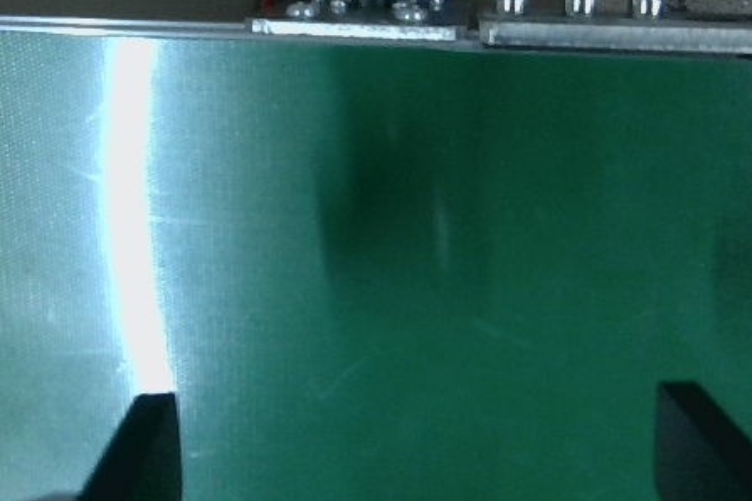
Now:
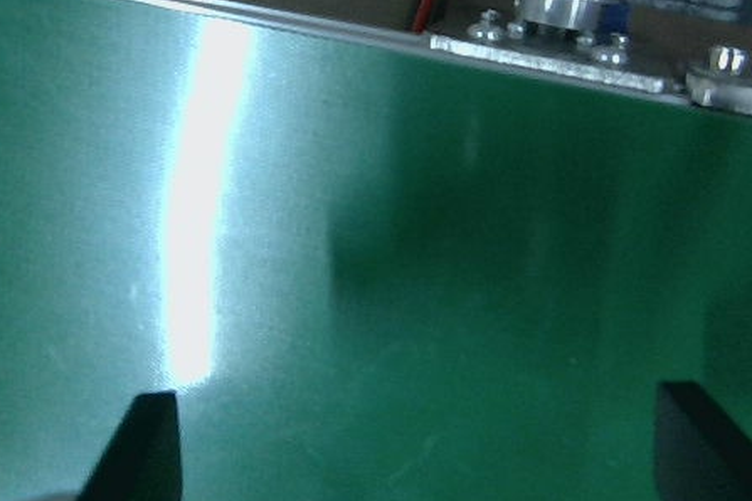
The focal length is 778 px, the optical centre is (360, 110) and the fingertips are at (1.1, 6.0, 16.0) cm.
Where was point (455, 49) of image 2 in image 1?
[274, 30]
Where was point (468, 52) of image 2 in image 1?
[286, 31]
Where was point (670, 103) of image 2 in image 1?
[464, 47]
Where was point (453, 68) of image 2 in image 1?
[274, 46]
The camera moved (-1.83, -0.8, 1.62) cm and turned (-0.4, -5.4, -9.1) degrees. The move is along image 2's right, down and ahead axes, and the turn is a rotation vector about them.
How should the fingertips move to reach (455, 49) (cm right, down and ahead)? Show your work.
Same point in image 1: (274, 30)
Lens distortion: small
With the camera's turn undone = (274, 30) rotated by (0.4, 5.4, 9.1) degrees = (361, 18)
Shift in x = 361 - 455 = -94 px
Pixels from centre = 361 - 360 = 1 px
Depth = (focal length * move right - pixels from centre * move ahead) / shift = (778 * (-1.83) - 1 * 1.62) / (-94) = (-1423.74 - 1.62) / (-94) = -1425.36 / (-94) = 15.2 cm
Right of the camera = (x - centre x) * depth / focal length = (455 - 360) * 15.2 / 778 = 1.9 cm
Down from the camera = (y - centre y) * depth / focal length = (49 - 110) * 15.2 / 778 = -1.2 cm
Offset = (right, down, depth) - fingertips = (1.9, -1.2, 15.2) - (1.1, 6.0, 16.0) = (0.8, -7.2, -0.8) cm
Between the fingers? no
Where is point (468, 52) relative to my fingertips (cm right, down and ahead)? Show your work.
Same point in image 1: (286, 31)
Lens distortion: small
With the camera's turn undone = (286, 31) rotated by (0.4, 5.4, 9.1) degrees = (373, 21)
Shift in x = 373 - 468 = -95 px
Pixels from centre = 373 - 360 = 13 px
Depth = (focal length * move right - pixels from centre * move ahead) / shift = (778 * (-1.83) - 13 * 1.62) / (-95) = (-1423.74 - 21.06) / (-95) = -1444.8 / (-95) = 15.2 cm
Right of the camera = (x - centre x) * depth / focal length = (468 - 360) * 15.2 / 778 = 2.1 cm
Down from the camera = (y - centre y) * depth / focal length = (52 - 110) * 15.2 / 778 = -1.1 cm
Offset = (right, down, depth) - fingertips = (2.1, -1.1, 15.2) - (1.1, 6.0, 16.0) = (1.0, -7.1, -0.8) cm
Between the fingers? no
